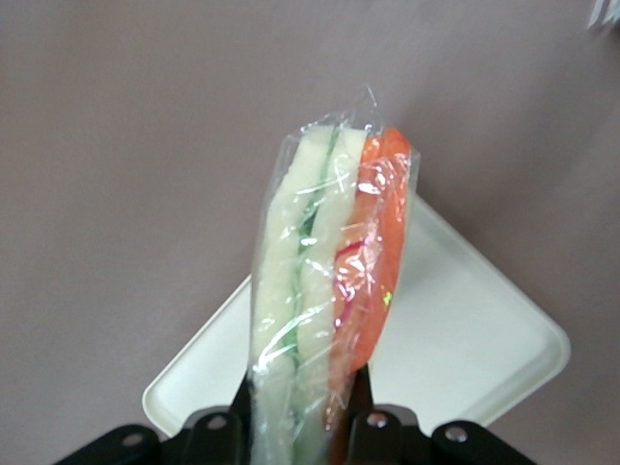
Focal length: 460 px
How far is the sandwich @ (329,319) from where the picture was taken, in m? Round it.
Approximately 0.13 m
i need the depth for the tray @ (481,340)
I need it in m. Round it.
Approximately 0.42 m
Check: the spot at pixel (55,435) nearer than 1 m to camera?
Yes
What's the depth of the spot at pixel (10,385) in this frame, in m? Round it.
Approximately 0.56 m
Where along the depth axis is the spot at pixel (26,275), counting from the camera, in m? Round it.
Approximately 0.50 m
